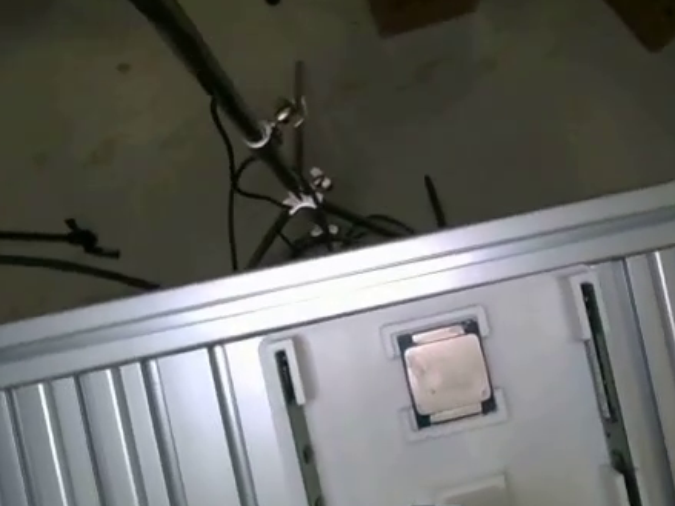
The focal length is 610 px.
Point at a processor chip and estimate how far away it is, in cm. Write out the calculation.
Pixel: (446, 369)
Edge pixels: (437, 329), (457, 419)
Size in pixels = sqrt((457 - 437)^2 + (419 - 329)^2) = 92 px
Actual size: about 4.9 cm
Distance from the camera = focal length * actual size / size in pixels = 610 * 4.9 / 92 = 32.5 cm
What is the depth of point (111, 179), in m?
1.180
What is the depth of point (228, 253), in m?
1.168
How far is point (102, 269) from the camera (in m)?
1.164
